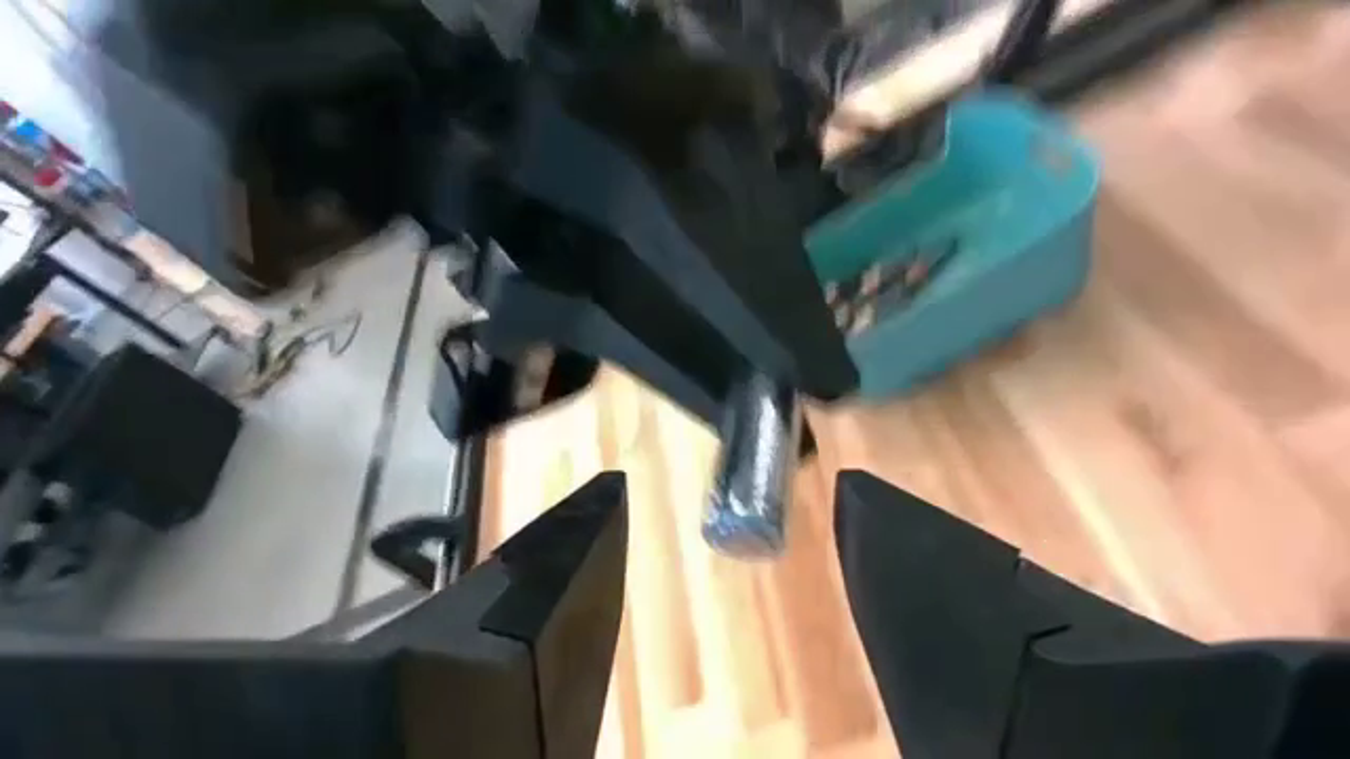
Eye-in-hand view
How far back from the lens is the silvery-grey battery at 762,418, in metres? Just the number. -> 0.122
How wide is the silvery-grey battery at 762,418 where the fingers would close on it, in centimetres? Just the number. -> 1.3
